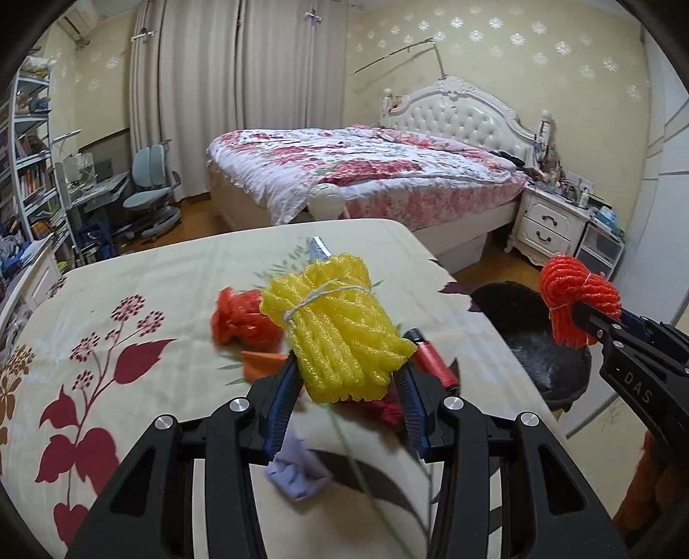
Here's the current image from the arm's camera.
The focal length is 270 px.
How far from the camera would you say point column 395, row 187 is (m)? Maybe 0.799 m.
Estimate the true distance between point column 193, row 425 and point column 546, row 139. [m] About 2.405 m, straight-line.
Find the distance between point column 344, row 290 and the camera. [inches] Looks like 4.4 in.
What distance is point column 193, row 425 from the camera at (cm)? It's about 6.6 cm away.
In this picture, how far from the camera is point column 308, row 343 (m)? It's roughly 0.101 m from the lens.
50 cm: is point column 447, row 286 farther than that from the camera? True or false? false
